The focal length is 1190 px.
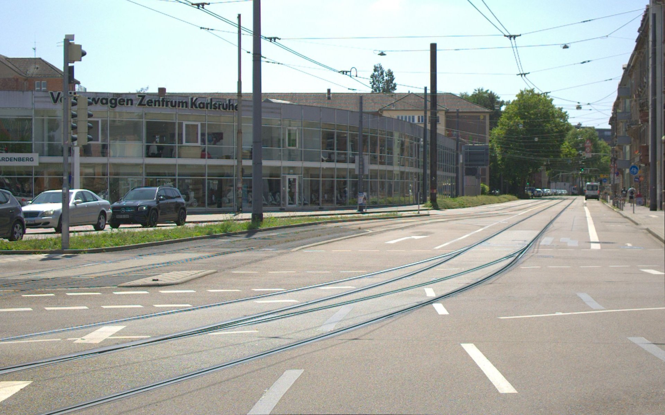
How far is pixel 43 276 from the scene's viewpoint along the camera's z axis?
19706 mm

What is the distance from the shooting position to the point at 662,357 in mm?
10335

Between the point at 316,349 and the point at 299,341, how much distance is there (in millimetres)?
579

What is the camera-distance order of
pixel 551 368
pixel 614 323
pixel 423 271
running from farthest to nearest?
pixel 423 271, pixel 614 323, pixel 551 368

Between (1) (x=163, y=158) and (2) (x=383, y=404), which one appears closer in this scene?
(2) (x=383, y=404)

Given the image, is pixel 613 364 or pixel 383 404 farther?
pixel 613 364

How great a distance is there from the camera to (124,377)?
9557 mm

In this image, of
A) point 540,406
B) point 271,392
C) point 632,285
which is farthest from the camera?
point 632,285

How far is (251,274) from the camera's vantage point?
20.5m

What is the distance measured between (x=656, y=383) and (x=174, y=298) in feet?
29.2

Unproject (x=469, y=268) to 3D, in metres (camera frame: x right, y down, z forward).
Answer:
(2.70, 1.26, 23.10)

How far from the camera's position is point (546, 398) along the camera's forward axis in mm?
8304

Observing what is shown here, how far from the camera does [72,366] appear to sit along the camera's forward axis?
1015cm

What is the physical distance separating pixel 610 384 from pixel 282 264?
14.9m

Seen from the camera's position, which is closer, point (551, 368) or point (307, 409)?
point (307, 409)

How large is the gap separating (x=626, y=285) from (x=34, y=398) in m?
12.5

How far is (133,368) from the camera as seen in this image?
998 cm

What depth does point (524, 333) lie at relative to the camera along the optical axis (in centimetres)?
1219

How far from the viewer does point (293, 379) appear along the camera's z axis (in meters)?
9.29

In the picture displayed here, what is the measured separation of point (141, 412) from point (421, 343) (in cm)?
417

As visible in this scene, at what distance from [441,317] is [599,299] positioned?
306 cm

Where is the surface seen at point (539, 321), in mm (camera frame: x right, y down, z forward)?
(2382, 1342, 13510)

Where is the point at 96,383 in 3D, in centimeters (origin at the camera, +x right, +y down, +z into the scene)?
(-179, 137, 909)
